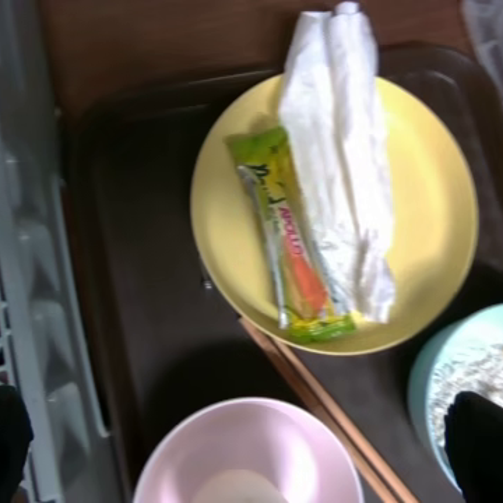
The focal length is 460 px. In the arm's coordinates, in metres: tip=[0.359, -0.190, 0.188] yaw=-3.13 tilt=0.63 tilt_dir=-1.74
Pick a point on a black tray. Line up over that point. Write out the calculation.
Black tray: at (179, 358)
Going straight down, the gripper lands at: (193, 356)
Offset right in the image ≈ -0.009 m
Offset up in the image ≈ -0.001 m
Image right, in the arm's axes = (cos(yaw), sin(yaw)) = (cos(-3.13), sin(-3.13)) = (-1.000, -0.012)
Image up, in the arm's axes = (-sin(yaw), cos(yaw)) = (0.012, -1.000)
Move = offset right × image right + offset up × image up = -0.009 × (-1.000, -0.012) + (-0.001) × (0.012, -1.000) = (0.009, 0.001) m
Target = tip + move = (0.359, -0.190) + (0.009, 0.001) = (0.368, -0.189) m
Length of the move = √(0.009² + 0.001²) = 0.009 m
Lined up before the move (within 0.02 m)? 0.009 < 0.02, so yes
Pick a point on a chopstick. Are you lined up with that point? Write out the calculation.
Chopstick: at (380, 477)
Going straight down, the gripper lands at: (193, 356)
Offset right in the image ≈ 0.119 m
Offset up in the image ≈ -0.075 m
Image right, in the arm's axes = (cos(yaw), sin(yaw)) = (cos(-3.13), sin(-3.13)) = (-1.000, -0.012)
Image up, in the arm's axes = (-sin(yaw), cos(yaw)) = (0.012, -1.000)
Move = offset right × image right + offset up × image up = 0.119 × (-1.000, -0.012) + (-0.075) × (0.012, -1.000) = (-0.120, 0.074) m
Target = tip + move = (0.359, -0.190) + (-0.120, 0.074) = (0.239, -0.116) m
Length of the move = √((-0.120)² + 0.074²) = 0.141 m
Lined up (within 0.02 m)? 0.141 ≥ 0.02, so no
